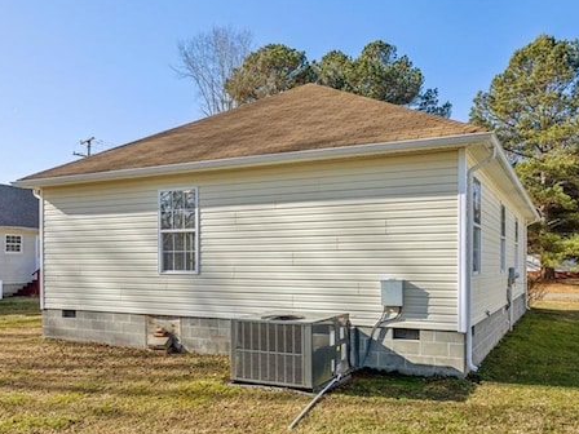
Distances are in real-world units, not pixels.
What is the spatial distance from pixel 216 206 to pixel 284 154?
4.50 feet

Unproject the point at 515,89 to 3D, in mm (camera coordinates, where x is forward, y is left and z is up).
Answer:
(23030, -10432, 5894)

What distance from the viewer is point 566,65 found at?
21917 millimetres

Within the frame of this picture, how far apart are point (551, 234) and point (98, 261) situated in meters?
19.4

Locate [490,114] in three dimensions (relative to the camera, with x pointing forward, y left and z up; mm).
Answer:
(24427, -9867, 5050)

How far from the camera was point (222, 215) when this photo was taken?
22.4 feet

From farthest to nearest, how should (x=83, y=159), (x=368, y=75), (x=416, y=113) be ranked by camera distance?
(x=368, y=75), (x=83, y=159), (x=416, y=113)

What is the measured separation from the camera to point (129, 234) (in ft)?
24.6

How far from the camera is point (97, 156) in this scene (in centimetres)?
856

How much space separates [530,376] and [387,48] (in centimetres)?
2013

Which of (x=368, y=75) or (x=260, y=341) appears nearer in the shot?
(x=260, y=341)

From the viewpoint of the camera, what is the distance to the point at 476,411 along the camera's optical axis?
4.49 m

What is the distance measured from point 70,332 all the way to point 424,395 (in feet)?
19.1

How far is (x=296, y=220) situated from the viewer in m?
6.35

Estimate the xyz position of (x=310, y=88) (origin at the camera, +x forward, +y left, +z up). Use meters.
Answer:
(9.70, -0.42, 2.53)

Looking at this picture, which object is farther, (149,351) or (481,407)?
(149,351)

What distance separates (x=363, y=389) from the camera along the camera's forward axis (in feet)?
17.1

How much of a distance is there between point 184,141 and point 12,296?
13.1m

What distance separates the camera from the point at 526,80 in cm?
2266

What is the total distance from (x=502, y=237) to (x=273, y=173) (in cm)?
496

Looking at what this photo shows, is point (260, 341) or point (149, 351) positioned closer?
point (260, 341)

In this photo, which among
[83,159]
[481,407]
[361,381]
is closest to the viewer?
[481,407]

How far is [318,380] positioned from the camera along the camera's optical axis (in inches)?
200
